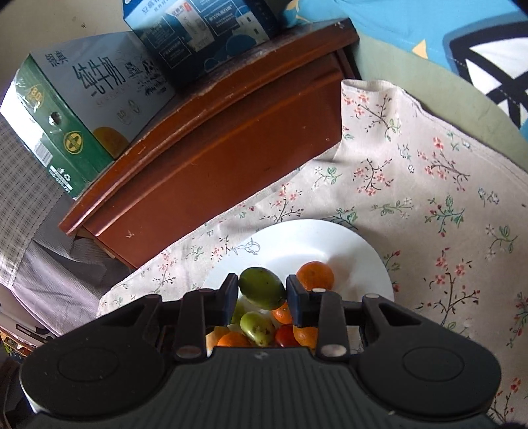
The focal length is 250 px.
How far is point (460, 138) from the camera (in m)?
0.122
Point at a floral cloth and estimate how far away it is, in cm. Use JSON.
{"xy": [441, 207], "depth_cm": 18.4}
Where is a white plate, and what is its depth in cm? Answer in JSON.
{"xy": [281, 247], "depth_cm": 25.8}
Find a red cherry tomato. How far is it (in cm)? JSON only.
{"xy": [284, 338], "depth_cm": 18.0}
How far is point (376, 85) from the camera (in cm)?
20.0
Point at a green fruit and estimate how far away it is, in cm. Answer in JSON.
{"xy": [259, 285], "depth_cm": 13.5}
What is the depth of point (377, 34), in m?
0.158
